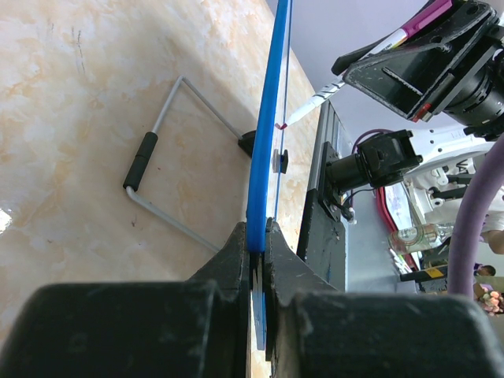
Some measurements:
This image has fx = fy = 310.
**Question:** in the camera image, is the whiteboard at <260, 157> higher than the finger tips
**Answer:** yes

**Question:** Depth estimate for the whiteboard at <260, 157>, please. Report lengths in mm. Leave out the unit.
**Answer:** 103

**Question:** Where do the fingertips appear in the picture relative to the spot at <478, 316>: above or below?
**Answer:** above

